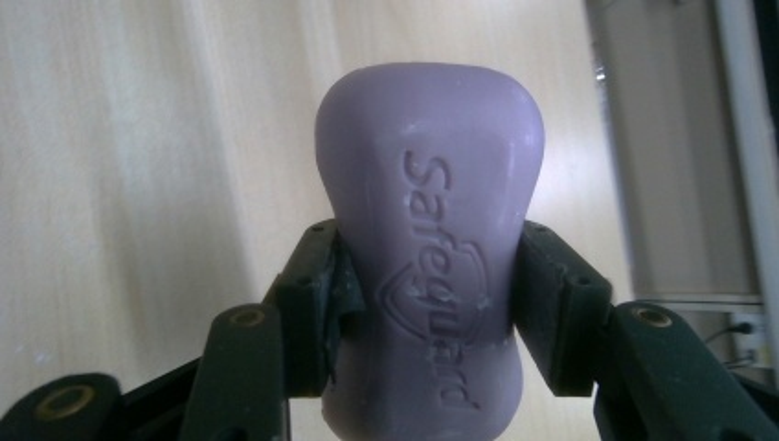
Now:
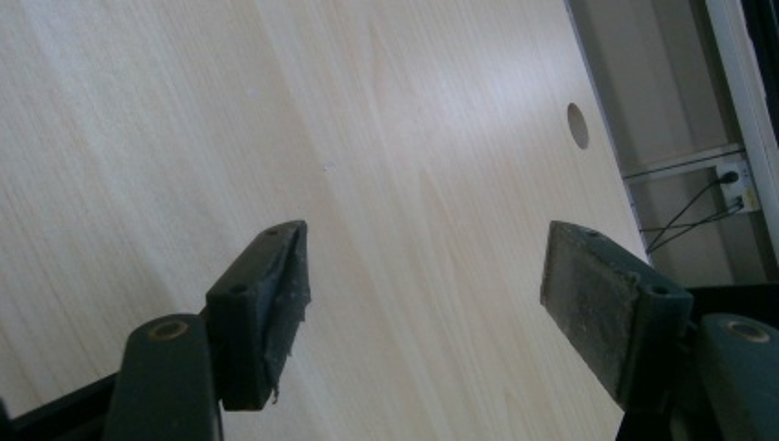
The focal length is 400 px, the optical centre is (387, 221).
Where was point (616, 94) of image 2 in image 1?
[641, 216]
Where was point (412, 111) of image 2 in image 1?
hidden
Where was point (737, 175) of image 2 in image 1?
[753, 328]
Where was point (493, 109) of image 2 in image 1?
hidden
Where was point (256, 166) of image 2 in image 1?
hidden
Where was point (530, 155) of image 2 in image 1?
hidden
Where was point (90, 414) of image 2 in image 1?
on the gripper
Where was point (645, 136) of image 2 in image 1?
[664, 264]
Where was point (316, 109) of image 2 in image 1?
hidden
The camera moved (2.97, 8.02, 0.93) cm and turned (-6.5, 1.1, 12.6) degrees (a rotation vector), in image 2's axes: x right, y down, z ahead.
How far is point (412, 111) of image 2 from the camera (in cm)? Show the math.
Match in image 1: hidden, so can't triangulate
Depth by eye ≈ 23.3 cm
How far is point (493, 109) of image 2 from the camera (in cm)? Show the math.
Match in image 1: hidden, so can't triangulate
Depth by eye ≈ 29.7 cm
